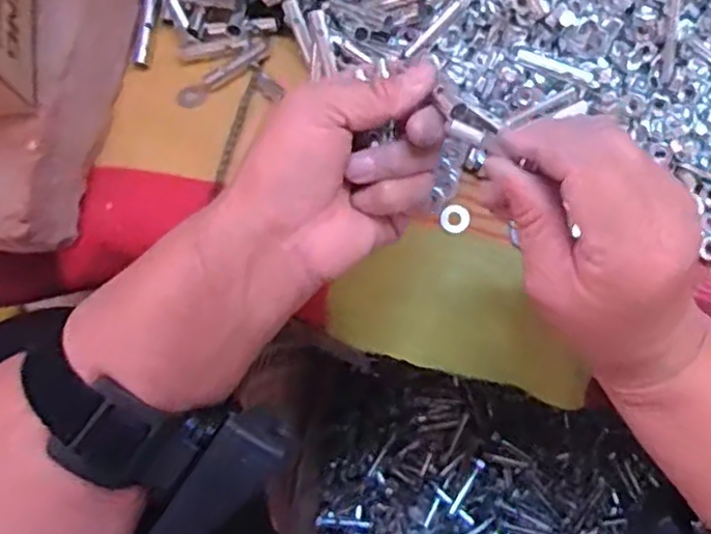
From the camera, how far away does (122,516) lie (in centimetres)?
32.7

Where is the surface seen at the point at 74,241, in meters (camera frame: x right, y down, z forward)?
(-0.160, -0.018, 0.442)

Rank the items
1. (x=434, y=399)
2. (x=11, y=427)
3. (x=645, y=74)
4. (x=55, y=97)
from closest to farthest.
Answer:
(x=11, y=427)
(x=645, y=74)
(x=55, y=97)
(x=434, y=399)

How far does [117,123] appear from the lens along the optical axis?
45.5cm

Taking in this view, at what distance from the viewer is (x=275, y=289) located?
312 millimetres

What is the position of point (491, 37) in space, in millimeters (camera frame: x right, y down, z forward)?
(82, -136, 384)

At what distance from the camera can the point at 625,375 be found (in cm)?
27.4

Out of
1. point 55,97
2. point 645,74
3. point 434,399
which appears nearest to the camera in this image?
point 645,74

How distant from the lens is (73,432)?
0.300 meters

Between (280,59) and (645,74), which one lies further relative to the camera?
(280,59)

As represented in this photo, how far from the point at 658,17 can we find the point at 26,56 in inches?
13.43

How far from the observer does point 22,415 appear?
303 mm

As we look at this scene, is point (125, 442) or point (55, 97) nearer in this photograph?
point (125, 442)

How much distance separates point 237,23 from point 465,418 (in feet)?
1.421

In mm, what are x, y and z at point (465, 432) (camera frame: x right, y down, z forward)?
(114, 162, 678)

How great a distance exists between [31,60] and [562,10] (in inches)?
11.38

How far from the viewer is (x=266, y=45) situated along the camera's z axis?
44.3 cm

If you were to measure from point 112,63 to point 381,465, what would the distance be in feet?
1.501

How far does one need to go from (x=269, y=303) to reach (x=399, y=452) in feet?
1.443

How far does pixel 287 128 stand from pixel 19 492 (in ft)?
0.573

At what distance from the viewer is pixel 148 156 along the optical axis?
45.7 cm

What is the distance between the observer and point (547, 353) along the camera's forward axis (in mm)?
380
